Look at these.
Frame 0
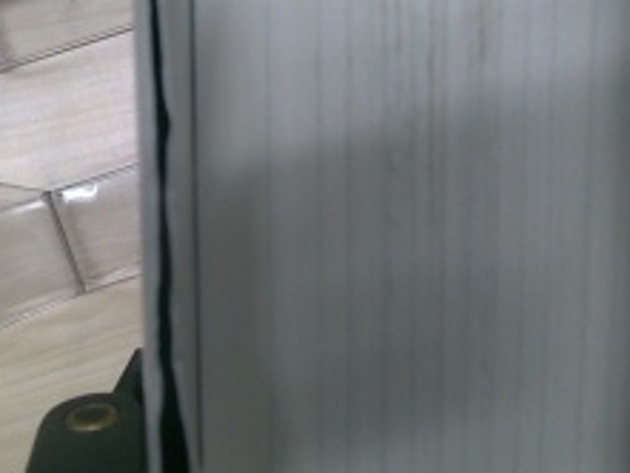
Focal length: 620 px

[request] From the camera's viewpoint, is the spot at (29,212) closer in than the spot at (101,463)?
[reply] no
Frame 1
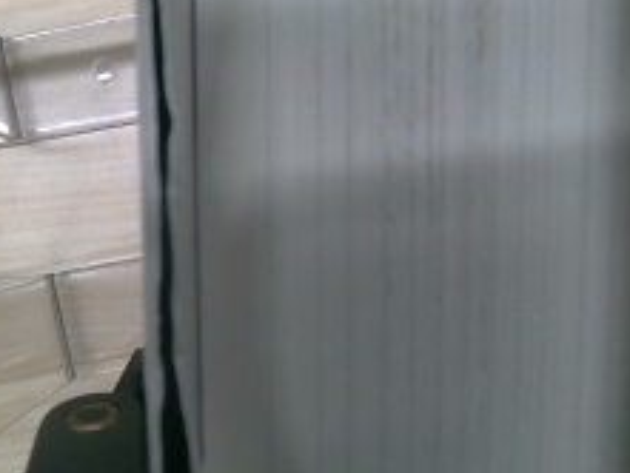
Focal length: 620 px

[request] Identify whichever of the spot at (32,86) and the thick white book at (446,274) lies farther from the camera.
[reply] the spot at (32,86)
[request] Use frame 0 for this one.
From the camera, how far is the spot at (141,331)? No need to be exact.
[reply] 27 cm
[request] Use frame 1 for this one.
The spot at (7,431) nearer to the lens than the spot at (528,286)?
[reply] no
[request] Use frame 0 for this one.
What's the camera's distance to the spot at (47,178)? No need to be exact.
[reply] 26 cm
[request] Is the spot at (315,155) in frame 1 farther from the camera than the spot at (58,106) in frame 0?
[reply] no
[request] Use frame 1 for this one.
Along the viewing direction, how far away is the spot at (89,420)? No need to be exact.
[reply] 7 cm
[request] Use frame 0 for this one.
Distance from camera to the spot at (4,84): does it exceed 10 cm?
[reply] yes
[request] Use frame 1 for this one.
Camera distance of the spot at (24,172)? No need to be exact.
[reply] 25 cm
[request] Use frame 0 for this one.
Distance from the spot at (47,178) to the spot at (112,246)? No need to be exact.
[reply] 4 cm
